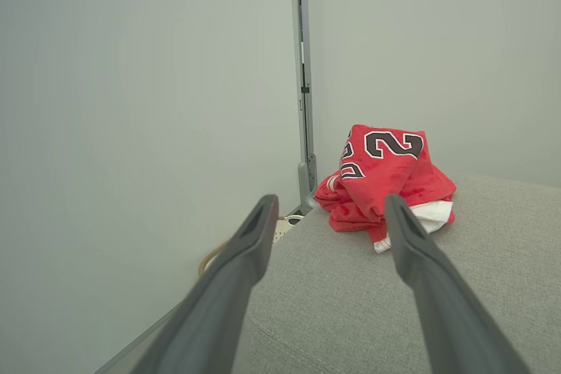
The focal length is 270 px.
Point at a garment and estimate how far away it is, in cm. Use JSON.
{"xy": [386, 167], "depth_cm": 32.1}
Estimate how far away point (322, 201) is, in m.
0.43
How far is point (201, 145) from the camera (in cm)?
57.9
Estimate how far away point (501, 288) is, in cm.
26.8
